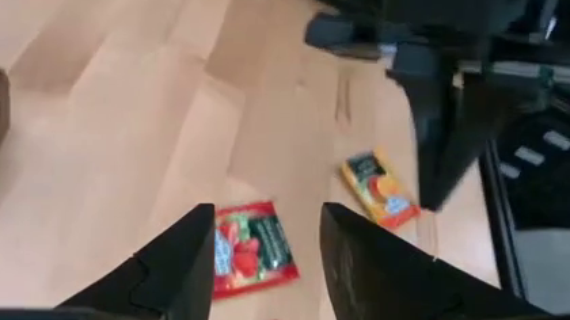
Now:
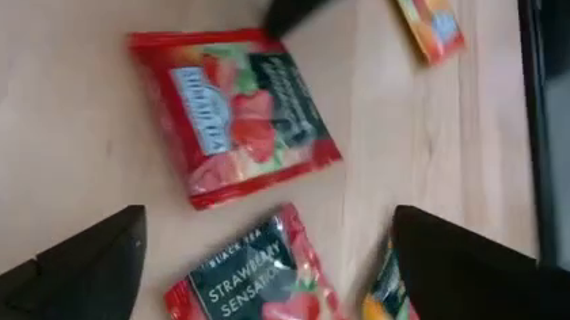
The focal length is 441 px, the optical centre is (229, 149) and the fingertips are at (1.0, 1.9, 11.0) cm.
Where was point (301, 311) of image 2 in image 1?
out of view
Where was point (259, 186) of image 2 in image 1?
[245, 291]
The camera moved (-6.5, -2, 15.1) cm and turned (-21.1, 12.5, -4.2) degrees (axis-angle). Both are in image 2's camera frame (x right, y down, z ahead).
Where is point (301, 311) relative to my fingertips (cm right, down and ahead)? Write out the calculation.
Match in image 1: out of view, so can't triangulate
Depth by eye: about 16.3 cm
Right of the camera = (x - centre x) * depth / focal length = (301 - 229) * 16.3 / 441 = 2.7 cm
Down from the camera = (y - centre y) * depth / focal length = (311 - 149) * 16.3 / 441 = 6.0 cm
From the fingertips = (right, down, depth) - fingertips = (2.7, 6.0, 16.3) - (1.0, 1.9, 11.0) = (1.7, 4.1, 5.3) cm
Is that point where the fingertips would close? no
